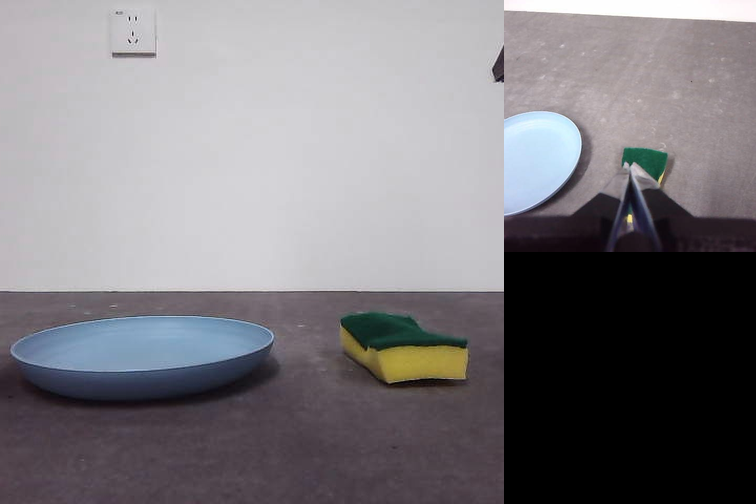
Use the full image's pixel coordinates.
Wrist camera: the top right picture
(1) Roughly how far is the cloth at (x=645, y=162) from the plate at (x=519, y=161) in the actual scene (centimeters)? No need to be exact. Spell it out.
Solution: twenty-two centimetres
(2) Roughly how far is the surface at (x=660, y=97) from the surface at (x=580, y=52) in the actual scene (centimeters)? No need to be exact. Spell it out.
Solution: twenty-nine centimetres
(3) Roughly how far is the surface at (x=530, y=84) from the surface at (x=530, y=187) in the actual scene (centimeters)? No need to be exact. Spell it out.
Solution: twenty-nine centimetres
